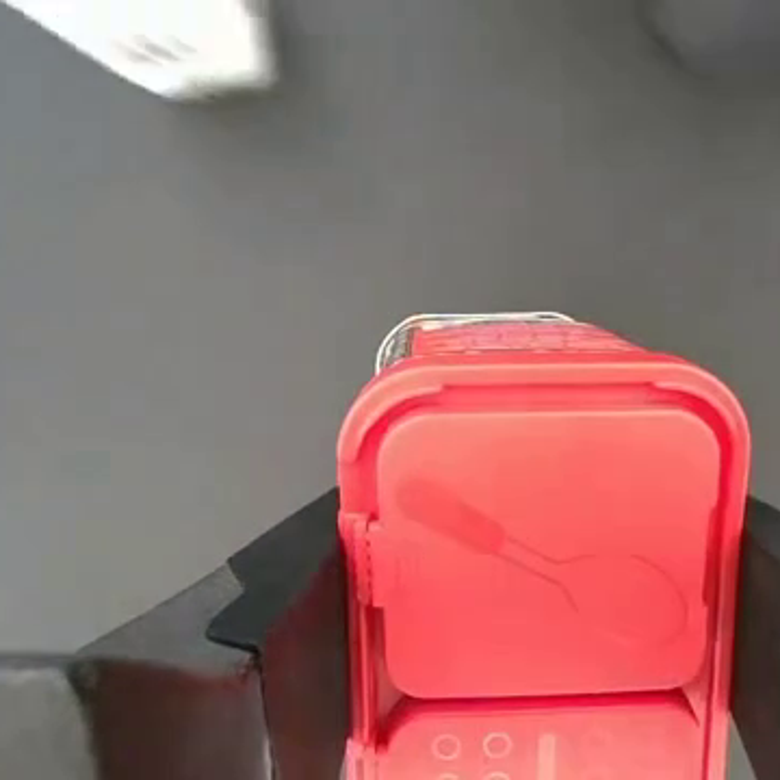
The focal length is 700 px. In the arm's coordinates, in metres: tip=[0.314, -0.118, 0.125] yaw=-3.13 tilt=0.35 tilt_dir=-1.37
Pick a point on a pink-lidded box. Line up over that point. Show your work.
Pink-lidded box: pixel (538, 551)
Spot straight below the gripper: (527, 520)
Offset right in the picture ~ 0.000 m
Offset up in the picture ~ 0.002 m
Picture right, in the arm's axes = (cos(yaw), sin(yaw)) = (cos(-3.13), sin(-3.13)) = (-1.000, -0.012)
Picture up, in the arm's axes = (-sin(yaw), cos(yaw)) = (0.012, -1.000)
Move = offset right * picture right + offset up * picture up = 0.000 * (-1.000, -0.012) + 0.002 * (0.012, -1.000) = (0.000, -0.002) m
New position = tip + move = (0.314, -0.118) + (0.000, -0.002) = (0.314, -0.120) m
Length of the move = sqrt(0.000**2 + (-0.002)**2) = 0.002 m
Already lined up (within 0.02 m)? 0.002 < 0.02, so yes
